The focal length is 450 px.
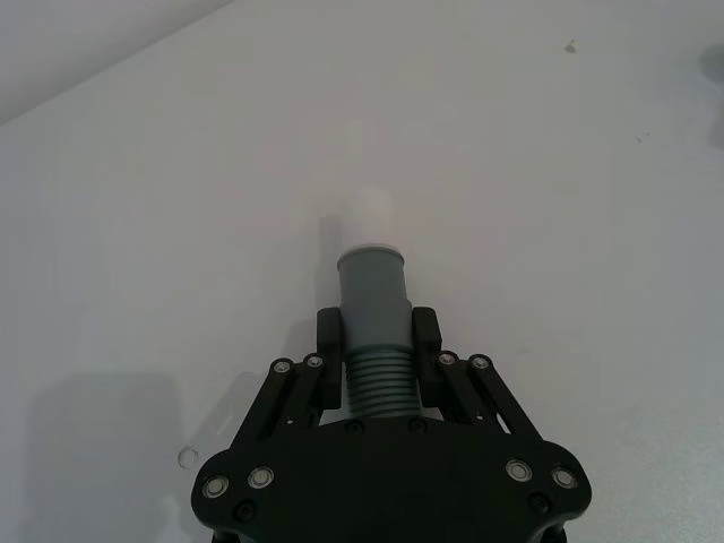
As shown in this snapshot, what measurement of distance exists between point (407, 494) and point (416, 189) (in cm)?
13.3

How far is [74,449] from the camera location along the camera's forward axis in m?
0.173

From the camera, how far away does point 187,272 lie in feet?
0.661

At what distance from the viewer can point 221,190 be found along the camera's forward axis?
218 millimetres

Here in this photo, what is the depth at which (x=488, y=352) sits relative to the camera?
16.3 cm

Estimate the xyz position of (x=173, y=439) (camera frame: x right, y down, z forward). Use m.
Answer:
(-0.073, 0.065, 0.173)

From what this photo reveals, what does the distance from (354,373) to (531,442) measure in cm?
5.9

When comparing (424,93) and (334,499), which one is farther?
(424,93)

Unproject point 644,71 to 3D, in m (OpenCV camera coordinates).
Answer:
(0.141, -0.100, 0.219)

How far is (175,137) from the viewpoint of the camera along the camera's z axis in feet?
0.773

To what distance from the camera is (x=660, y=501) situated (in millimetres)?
139

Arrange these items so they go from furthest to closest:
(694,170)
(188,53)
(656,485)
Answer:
(188,53) > (694,170) > (656,485)

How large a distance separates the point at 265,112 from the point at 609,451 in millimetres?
217

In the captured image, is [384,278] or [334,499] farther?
[384,278]

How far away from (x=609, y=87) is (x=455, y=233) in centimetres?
11.5

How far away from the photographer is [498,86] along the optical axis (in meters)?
0.218

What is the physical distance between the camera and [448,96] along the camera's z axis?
0.218 meters

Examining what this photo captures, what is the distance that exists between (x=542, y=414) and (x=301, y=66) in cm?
21.4

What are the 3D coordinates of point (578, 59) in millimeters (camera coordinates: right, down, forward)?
(111, -109, 224)

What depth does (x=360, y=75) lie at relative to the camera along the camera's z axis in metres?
0.236

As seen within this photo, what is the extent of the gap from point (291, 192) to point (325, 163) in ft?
0.074

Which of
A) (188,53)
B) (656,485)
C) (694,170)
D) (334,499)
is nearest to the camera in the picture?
(334,499)
